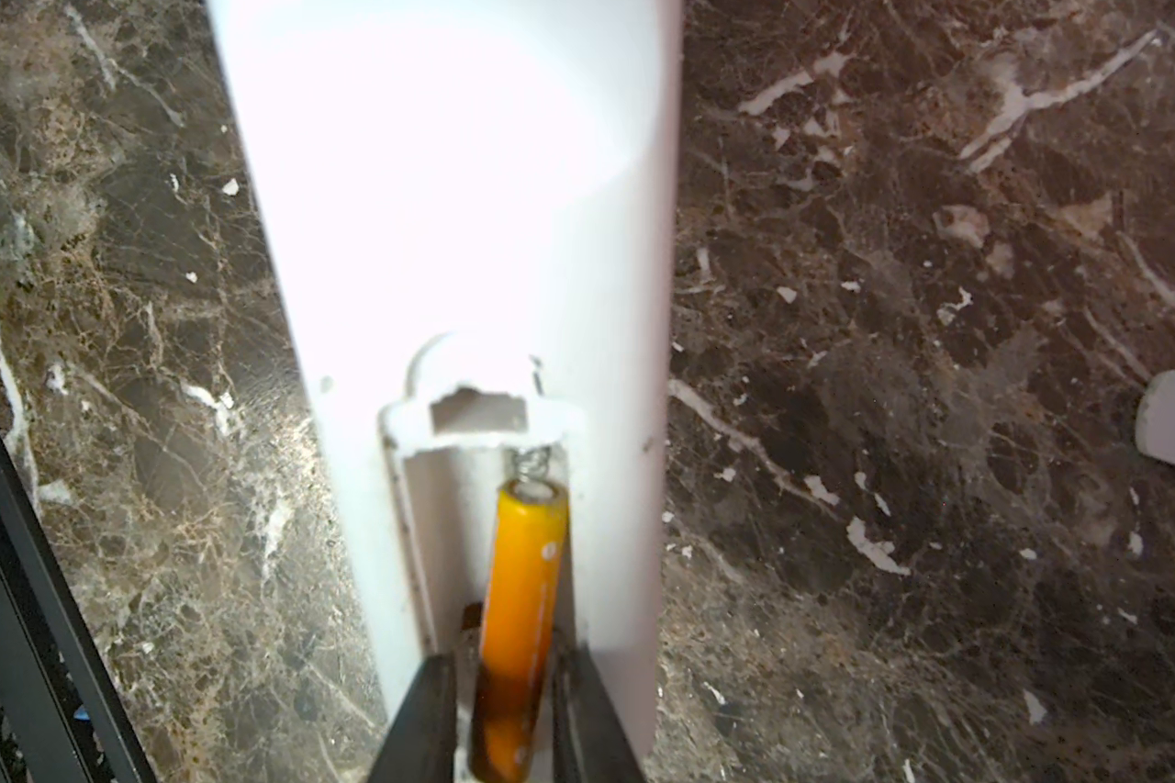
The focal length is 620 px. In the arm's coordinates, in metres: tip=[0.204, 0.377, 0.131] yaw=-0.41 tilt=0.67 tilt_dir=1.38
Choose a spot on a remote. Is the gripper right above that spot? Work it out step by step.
Remote: pixel (447, 144)
Where the gripper would land: (494, 689)
Error right in the image ≈ 0.002 m
Error up in the image ≈ 0.062 m
Image right, in the arm's axes = (cos(yaw), sin(yaw)) = (cos(-0.41), sin(-0.41)) = (0.917, -0.399)
Image up, in the arm's axes = (-sin(yaw), cos(yaw)) = (0.399, 0.917)
Move = error right · image right + error up · image up = 0.002 · (0.917, -0.399) + 0.062 · (0.399, 0.917) = (0.027, 0.056) m
Goal = tip + move = (0.204, 0.377) + (0.027, 0.056) = (0.231, 0.433) m
Distance to move = √(0.027² + 0.056²) = 0.062 m
Lined up (within 0.02 m)? 0.062 ≥ 0.02, so no
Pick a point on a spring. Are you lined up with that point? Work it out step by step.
Spring: pixel (531, 465)
Where the gripper would land: (494, 689)
Error right in the image ≈ 0.008 m
Error up in the image ≈ 0.032 m
Image right, in the arm's axes = (cos(yaw), sin(yaw)) = (cos(-0.41), sin(-0.41)) = (0.917, -0.399)
Image up, in the arm's axes = (-sin(yaw), cos(yaw)) = (0.399, 0.917)
Move = error right · image right + error up · image up = 0.008 · (0.917, -0.399) + 0.032 · (0.399, 0.917) = (0.020, 0.026) m
Goal = tip + move = (0.204, 0.377) + (0.020, 0.026) = (0.224, 0.403) m
Distance to move = √(0.020² + 0.026²) = 0.033 m
Lined up (within 0.02 m)? 0.033 ≥ 0.02, so no
